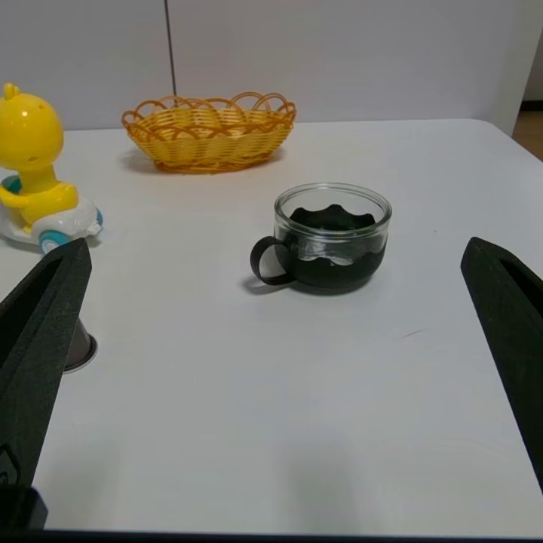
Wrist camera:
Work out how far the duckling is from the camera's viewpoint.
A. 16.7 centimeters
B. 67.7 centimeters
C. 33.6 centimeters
C
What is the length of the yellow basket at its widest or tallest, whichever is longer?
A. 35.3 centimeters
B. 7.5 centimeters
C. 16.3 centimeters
C
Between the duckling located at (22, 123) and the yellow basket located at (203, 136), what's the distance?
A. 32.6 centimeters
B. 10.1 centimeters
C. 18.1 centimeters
C
